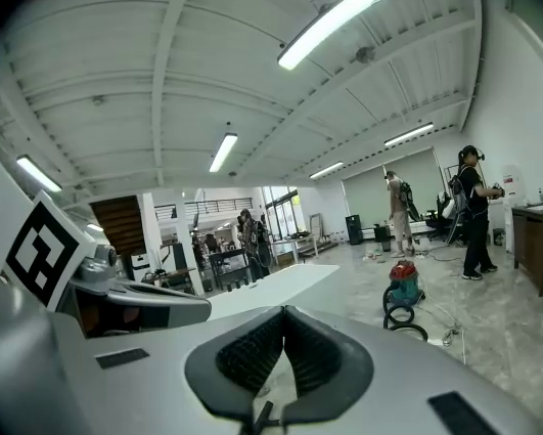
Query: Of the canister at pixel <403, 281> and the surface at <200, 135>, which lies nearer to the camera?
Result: The canister at pixel <403, 281>.
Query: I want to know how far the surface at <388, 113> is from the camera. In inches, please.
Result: 98.8 in.
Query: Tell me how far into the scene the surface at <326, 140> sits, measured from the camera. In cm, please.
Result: 358.7 cm.
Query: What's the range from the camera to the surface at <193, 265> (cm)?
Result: 364.9 cm.
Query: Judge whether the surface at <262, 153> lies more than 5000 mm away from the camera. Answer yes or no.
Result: No.
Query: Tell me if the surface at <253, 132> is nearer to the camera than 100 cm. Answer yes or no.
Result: No.
